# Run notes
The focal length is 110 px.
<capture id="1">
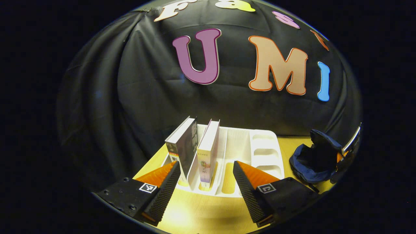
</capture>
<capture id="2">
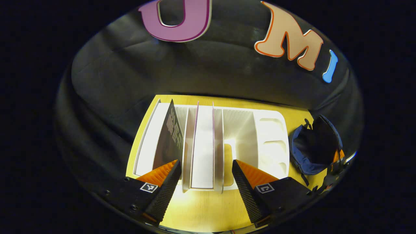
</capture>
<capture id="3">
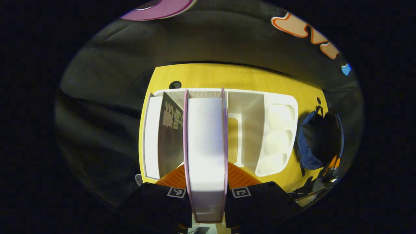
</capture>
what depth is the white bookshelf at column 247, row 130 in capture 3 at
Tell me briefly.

I'd say 31.8 centimetres.

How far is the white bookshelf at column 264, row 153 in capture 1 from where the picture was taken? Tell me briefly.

About 27.8 centimetres from the camera.

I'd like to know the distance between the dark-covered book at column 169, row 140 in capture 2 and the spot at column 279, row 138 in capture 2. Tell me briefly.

Best guess: 25.9 centimetres.

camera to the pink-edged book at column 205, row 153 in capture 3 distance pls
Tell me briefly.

The pink-edged book at column 205, row 153 in capture 3 sits about 7.9 centimetres away.

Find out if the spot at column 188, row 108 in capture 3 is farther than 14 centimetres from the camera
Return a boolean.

false

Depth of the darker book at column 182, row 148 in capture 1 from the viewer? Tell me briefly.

Roughly 23.9 centimetres from the viewpoint.

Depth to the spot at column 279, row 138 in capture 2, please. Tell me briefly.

Roughly 22.2 centimetres from the viewpoint.

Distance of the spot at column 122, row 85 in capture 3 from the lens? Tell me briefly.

Around 33.4 centimetres.

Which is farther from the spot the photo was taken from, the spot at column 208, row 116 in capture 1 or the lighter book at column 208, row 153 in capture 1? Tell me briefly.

The spot at column 208, row 116 in capture 1 is deeper.

